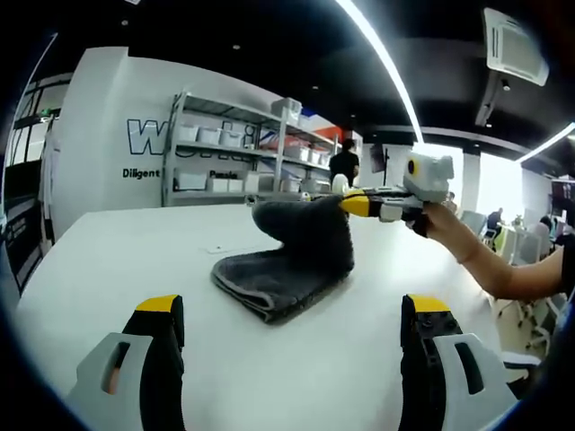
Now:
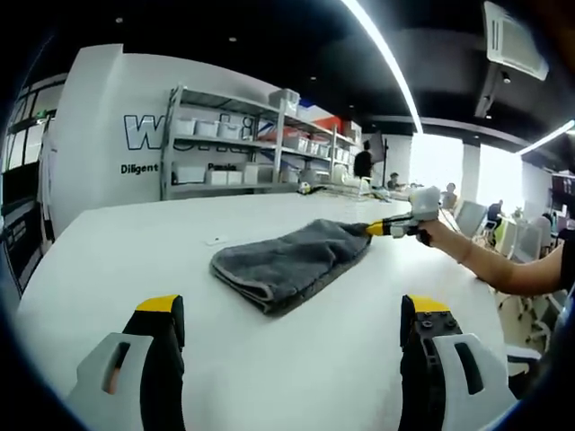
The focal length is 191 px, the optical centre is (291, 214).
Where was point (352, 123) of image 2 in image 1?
[353, 133]
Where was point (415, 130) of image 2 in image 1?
[416, 140]
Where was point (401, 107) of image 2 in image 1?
[401, 116]
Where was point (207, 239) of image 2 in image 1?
[208, 247]
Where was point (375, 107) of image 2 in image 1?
[376, 116]
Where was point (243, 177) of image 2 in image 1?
[243, 185]
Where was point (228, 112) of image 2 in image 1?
[231, 120]
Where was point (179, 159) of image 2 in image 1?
[181, 165]
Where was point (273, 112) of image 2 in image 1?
[275, 121]
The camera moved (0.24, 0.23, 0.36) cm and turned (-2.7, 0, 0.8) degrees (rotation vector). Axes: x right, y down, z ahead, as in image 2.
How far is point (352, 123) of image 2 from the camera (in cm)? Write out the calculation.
In image 1: (353, 133)
Lens distortion: too large to triangulate
Depth by eye ~ 496.4 cm
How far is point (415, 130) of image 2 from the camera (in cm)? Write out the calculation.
In image 1: (416, 140)
Lens distortion: too large to triangulate
Depth by eye ~ 487.9 cm
